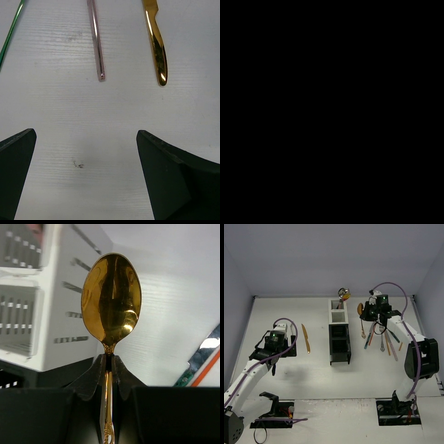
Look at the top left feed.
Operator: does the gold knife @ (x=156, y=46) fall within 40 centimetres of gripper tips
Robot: Yes.
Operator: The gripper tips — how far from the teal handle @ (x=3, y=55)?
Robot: Estimated at 18.7 centimetres.
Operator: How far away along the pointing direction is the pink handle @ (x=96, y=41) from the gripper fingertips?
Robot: 15.2 centimetres.
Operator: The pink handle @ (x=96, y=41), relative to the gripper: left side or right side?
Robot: The answer is right.
